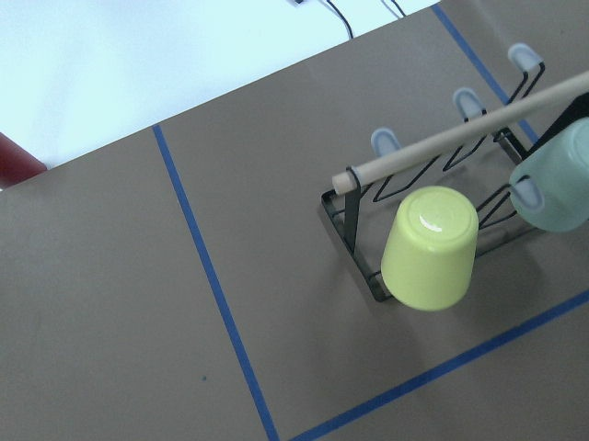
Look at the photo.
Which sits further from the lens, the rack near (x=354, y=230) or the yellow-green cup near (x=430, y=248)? rack
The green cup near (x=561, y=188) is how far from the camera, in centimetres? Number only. 34.0
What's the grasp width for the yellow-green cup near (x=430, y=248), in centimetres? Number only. 6.6
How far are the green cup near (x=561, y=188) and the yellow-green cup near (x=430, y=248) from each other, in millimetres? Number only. 130
